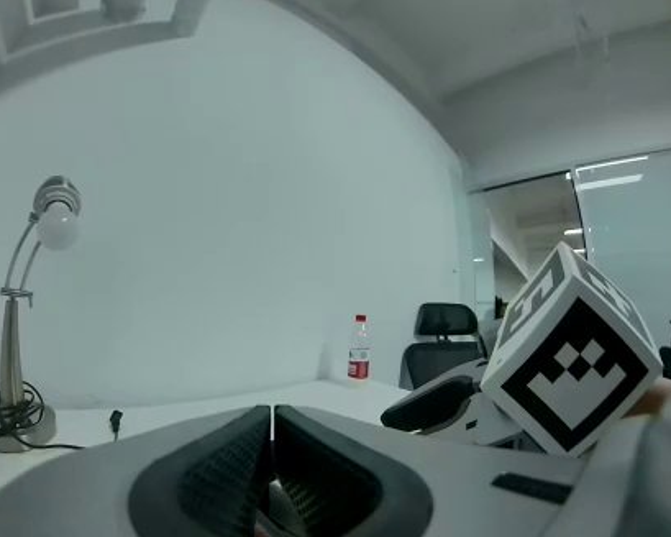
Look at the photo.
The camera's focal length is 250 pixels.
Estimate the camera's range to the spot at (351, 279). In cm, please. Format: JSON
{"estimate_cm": 93.0}
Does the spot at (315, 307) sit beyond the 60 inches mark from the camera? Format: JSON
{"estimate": false}
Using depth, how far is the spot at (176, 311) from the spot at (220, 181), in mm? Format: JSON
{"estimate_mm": 364}
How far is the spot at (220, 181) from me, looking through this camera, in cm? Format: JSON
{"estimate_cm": 60.1}
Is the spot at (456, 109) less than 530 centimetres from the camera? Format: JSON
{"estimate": true}
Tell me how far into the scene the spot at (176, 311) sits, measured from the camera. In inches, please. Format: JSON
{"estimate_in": 19.2}
